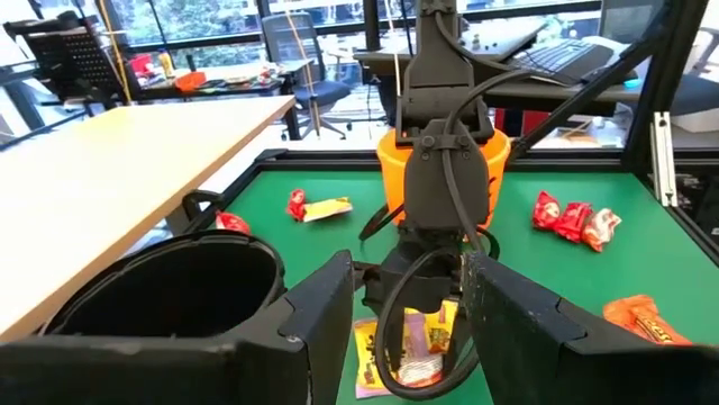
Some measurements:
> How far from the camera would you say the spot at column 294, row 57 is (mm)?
The camera is separated from the spot at column 294, row 57 by 3058 millimetres.
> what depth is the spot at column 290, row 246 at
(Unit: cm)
Seen from the camera, the spot at column 290, row 246 lies at a depth of 54.3 centimetres.
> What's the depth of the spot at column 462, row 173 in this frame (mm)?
In this image, the depth of the spot at column 462, row 173 is roughly 252 millimetres.
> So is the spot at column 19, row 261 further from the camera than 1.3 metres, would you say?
no
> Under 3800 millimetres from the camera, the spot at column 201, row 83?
yes
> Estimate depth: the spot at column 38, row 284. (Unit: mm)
Along the camera's viewing axis, the spot at column 38, row 284 is 491 millimetres out.
